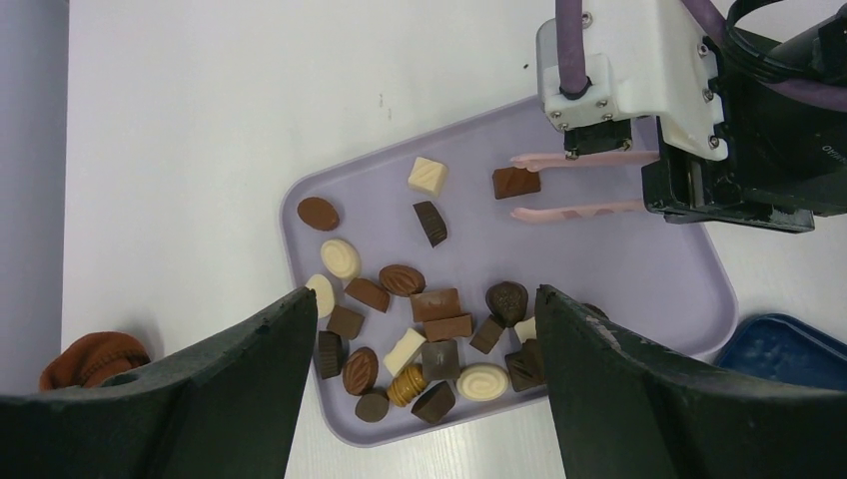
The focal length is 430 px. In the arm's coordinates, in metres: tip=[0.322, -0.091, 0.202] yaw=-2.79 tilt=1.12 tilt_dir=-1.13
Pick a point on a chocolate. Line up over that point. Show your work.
Chocolate: pixel (427, 214)
Going straight down, the gripper lands at: (471, 318)
Error right in the image ≈ -0.032 m
Error up in the image ≈ 0.080 m
Image right, in the arm's axes = (cos(yaw), sin(yaw)) = (cos(-2.79), sin(-2.79)) = (-0.939, -0.344)
Image up, in the arm's axes = (-sin(yaw), cos(yaw)) = (0.344, -0.939)
Move = error right × image right + error up × image up = -0.032 × (-0.939, -0.344) + 0.080 × (0.344, -0.939) = (0.058, -0.064) m
Target = tip + move = (0.322, -0.091) + (0.058, -0.064) = (0.380, -0.155) m
Distance to move = √(0.058² + (-0.064)²) = 0.086 m
Lined up already (within 0.02 m)? 0.086 ≥ 0.02, so no
